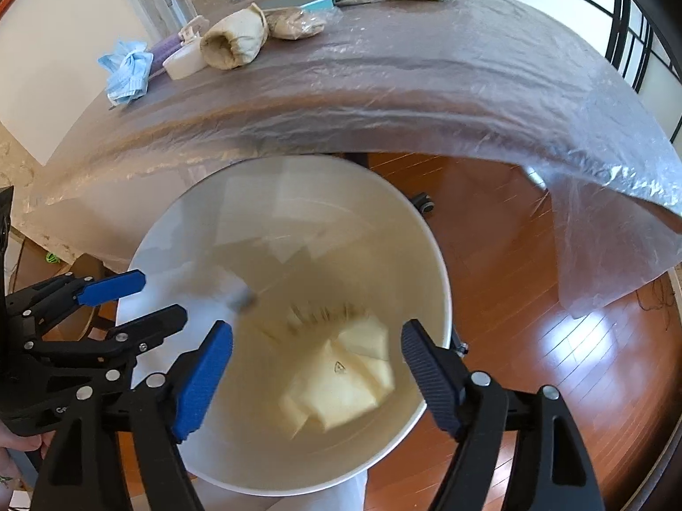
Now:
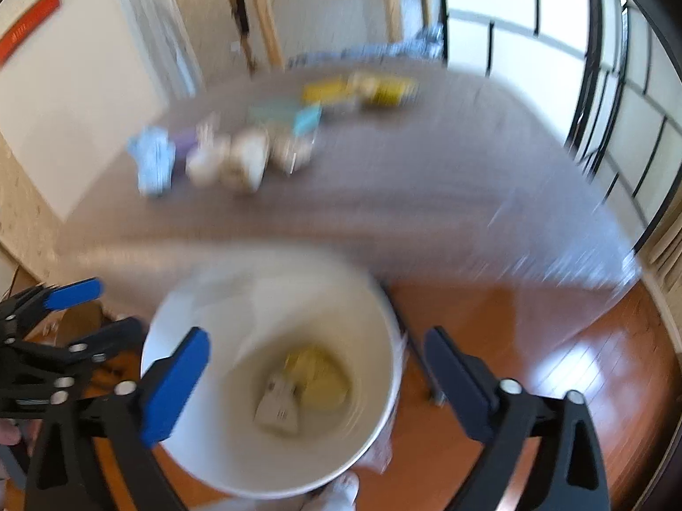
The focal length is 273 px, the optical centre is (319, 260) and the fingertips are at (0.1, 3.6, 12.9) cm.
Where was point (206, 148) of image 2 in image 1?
[190, 42]
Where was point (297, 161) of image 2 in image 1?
[303, 29]
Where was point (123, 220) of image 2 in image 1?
[93, 140]
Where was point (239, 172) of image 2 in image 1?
[226, 41]
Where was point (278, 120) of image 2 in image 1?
[279, 7]
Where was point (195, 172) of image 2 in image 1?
[176, 64]
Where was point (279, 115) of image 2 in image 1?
[280, 6]
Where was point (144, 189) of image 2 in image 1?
[114, 96]
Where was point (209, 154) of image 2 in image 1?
[193, 45]
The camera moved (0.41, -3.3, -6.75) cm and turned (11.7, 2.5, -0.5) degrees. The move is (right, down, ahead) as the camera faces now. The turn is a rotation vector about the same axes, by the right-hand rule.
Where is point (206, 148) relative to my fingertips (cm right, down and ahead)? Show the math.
Match in image 1: (190, 42)
Lens distortion: too large to triangulate
Depth ≈ 25.3 cm
Right of the camera ≈ -11.9 cm
Down from the camera ≈ -11.9 cm
Offset = (right, down, depth) - fingertips = (-11.9, -11.9, 25.3) - (0.1, 3.6, 12.9) = (-12.0, -15.5, 12.4) cm
Between the fingers? no
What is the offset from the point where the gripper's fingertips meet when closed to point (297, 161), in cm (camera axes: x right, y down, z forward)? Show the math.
Match in image 1: (303, 29)
Lens distortion: too large to triangulate
Depth ≈ 22.3 cm
Right of the camera ≈ -1.9 cm
Down from the camera ≈ -8.5 cm
Offset = (right, down, depth) - fingertips = (-1.9, -8.5, 22.3) - (0.1, 3.6, 12.9) = (-2.0, -12.1, 9.4) cm
Between the fingers? no
